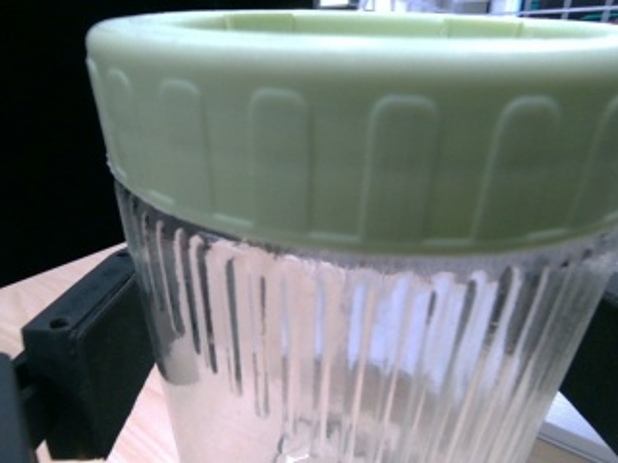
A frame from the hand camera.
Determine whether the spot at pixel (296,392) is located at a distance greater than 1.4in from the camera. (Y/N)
Y.

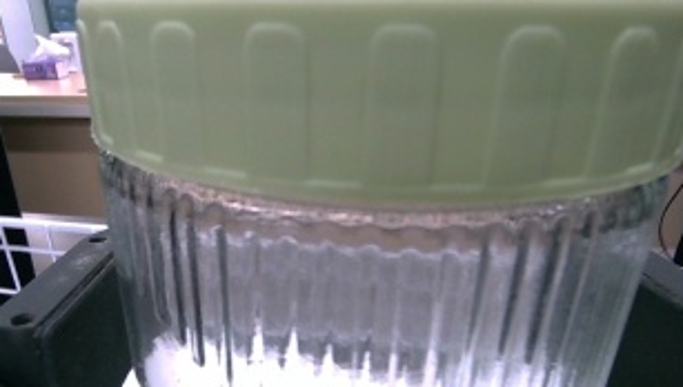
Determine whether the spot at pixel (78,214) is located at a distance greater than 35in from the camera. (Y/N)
Y.

